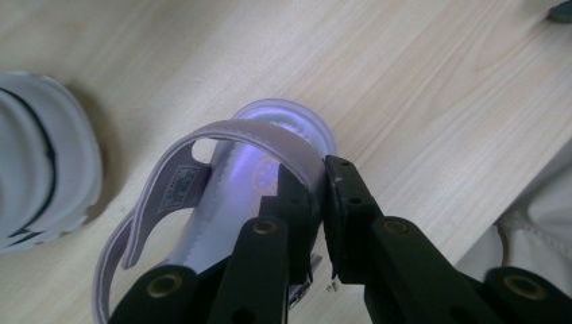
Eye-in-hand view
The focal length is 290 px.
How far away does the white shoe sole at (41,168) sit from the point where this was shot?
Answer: About 11.6 cm.
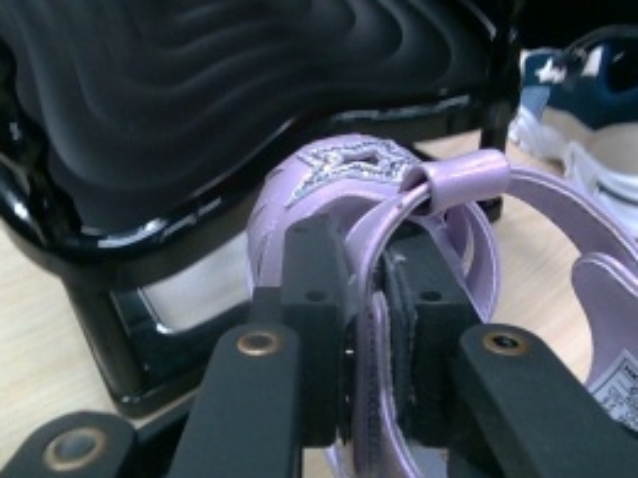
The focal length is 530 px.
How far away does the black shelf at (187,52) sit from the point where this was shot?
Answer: About 27.1 cm.
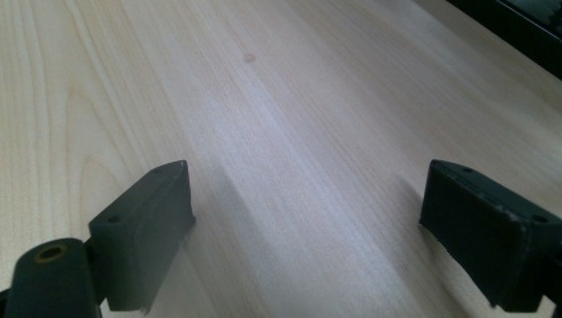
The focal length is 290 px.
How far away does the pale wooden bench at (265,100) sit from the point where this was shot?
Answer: About 12.7 cm.
